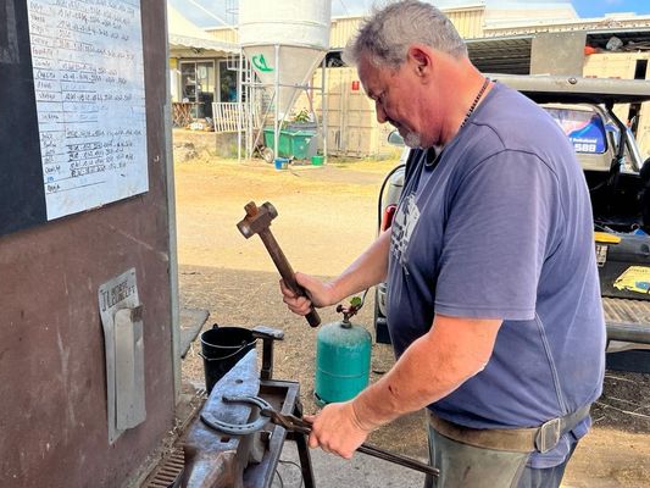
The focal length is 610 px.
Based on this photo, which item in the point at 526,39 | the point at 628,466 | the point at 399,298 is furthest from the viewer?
the point at 526,39

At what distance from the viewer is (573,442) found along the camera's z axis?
178 centimetres

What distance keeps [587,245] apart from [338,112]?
53.6 feet

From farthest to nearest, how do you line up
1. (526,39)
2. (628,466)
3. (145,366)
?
(526,39) > (628,466) > (145,366)

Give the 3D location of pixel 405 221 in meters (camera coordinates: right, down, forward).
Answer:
(0.22, -0.06, 1.66)

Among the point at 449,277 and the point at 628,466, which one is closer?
the point at 449,277

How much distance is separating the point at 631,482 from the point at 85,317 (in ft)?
9.25

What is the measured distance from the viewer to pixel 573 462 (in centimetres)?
328

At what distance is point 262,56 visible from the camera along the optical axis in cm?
1449

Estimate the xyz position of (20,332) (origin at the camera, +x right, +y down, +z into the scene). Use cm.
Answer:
(-73, 21, 145)

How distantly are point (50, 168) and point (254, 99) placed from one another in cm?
1569

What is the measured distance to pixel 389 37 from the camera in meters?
1.43

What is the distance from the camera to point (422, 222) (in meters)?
1.51

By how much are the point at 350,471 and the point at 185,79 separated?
19885 millimetres

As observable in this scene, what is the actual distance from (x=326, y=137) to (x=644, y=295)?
46.1 feet

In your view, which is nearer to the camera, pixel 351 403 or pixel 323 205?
pixel 351 403

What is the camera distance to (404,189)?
1806 millimetres

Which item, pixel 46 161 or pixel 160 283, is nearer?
pixel 46 161

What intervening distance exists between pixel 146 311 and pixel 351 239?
5802 millimetres

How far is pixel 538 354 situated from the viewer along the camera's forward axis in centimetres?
153

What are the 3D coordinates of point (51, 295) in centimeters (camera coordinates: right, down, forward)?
(-71, 13, 156)

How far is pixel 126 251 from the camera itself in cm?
197

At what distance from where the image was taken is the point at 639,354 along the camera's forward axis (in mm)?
3335
